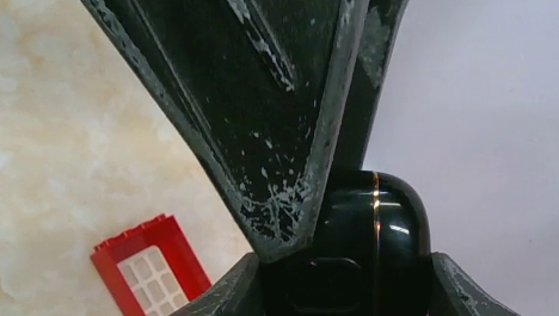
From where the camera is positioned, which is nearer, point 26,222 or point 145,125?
point 26,222

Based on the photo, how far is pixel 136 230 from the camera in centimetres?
43.3

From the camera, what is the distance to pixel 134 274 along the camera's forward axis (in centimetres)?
44.4

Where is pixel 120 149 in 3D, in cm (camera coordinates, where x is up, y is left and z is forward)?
(0.6, 13.6, 48.1)

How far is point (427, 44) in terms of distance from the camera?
632 mm

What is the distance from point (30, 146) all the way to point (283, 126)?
382mm

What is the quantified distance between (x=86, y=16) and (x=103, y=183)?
159 mm

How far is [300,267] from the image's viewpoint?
0.419 ft

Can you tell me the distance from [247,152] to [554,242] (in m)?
0.494

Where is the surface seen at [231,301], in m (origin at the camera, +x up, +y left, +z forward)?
(-0.029, 0.009, 0.105)

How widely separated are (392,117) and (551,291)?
29.1 cm

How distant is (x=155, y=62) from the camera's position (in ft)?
0.349

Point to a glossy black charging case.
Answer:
(349, 274)

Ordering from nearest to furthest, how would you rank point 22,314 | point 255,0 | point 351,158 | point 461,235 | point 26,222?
1. point 255,0
2. point 351,158
3. point 22,314
4. point 26,222
5. point 461,235

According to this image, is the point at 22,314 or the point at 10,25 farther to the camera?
the point at 10,25

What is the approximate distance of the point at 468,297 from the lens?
10.1cm

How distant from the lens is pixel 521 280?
522 millimetres

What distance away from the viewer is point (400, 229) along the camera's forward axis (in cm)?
12.7
